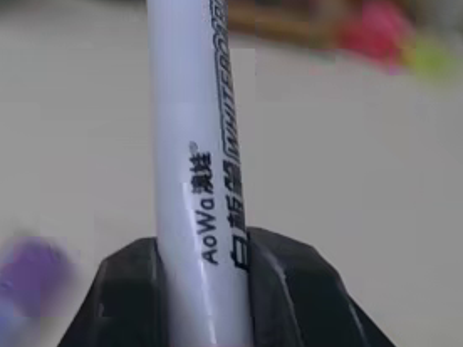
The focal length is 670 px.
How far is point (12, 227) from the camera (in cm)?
31.1
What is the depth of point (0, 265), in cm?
28.8
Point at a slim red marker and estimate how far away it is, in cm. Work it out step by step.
Position in the image: (198, 153)
Endpoints: (156, 220), (243, 214)
Apparent span = √((243 - 156)² + (220 - 214)²) = 87 px
True span ≈ 1.3 cm
Depth = focal length · true span / apparent span = 670 · 1.3 / 87 = 10.0 cm
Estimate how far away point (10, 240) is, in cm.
30.4
